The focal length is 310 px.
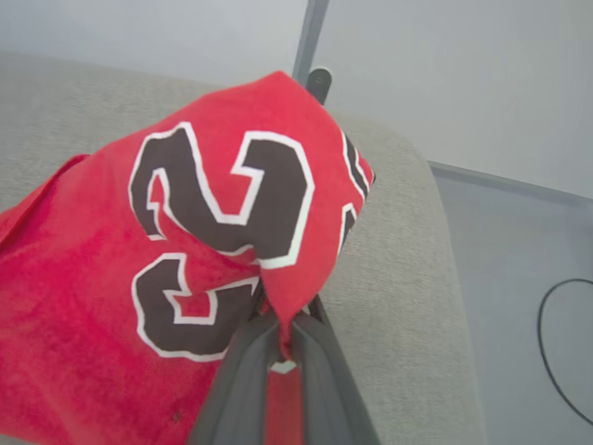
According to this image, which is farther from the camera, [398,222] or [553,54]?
[553,54]

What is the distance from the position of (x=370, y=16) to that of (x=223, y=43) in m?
0.23

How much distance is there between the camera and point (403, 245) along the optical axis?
0.28m

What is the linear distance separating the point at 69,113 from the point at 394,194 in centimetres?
31.7

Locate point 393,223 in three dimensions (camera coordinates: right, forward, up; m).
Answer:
(0.092, 0.293, -0.001)

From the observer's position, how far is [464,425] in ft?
0.68

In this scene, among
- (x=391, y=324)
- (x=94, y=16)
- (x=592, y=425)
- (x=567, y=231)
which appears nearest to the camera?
(x=391, y=324)

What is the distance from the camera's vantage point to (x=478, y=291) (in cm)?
69.8

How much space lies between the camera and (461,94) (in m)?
0.58

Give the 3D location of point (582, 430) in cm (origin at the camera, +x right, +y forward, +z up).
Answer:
(56.5, 59.1, -41.0)

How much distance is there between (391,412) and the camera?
0.20m

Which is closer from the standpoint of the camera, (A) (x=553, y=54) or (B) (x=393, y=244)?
(B) (x=393, y=244)

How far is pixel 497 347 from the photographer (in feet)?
2.11

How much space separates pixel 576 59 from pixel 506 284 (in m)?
0.47

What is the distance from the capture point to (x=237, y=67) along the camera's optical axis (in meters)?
0.50

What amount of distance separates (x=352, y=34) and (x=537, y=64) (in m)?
0.34

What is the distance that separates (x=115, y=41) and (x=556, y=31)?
0.69m

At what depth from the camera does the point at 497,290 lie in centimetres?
70.8

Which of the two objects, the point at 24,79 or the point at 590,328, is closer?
the point at 24,79

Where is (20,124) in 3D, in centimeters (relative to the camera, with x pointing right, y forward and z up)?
(-23.4, 24.0, 8.3)

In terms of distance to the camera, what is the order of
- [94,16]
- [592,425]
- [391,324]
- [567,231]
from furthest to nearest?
[567,231], [592,425], [94,16], [391,324]

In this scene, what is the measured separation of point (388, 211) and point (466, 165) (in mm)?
579

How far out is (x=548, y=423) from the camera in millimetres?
587
